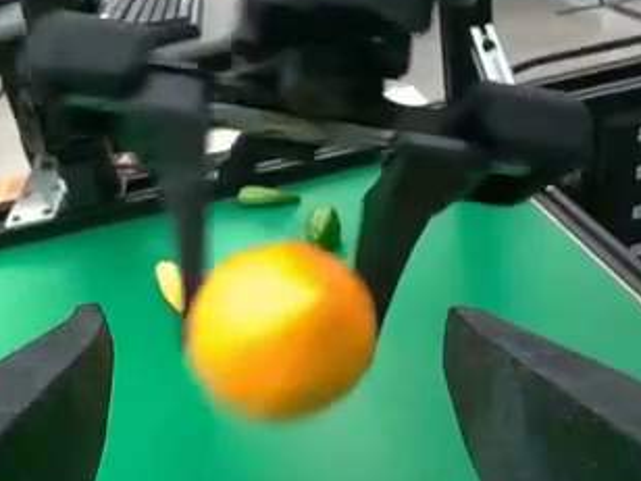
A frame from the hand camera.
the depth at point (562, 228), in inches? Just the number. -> 19.9
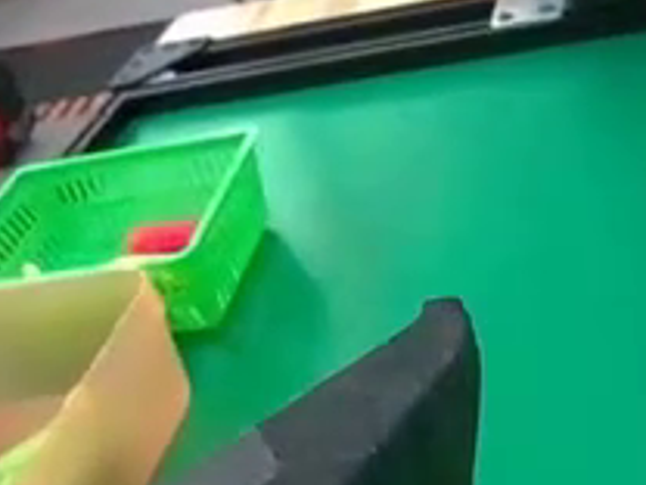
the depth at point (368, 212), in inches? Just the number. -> 22.7
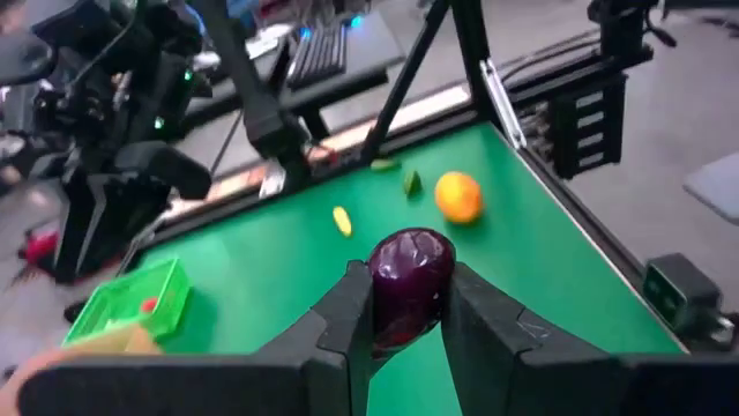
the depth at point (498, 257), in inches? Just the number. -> 16.9
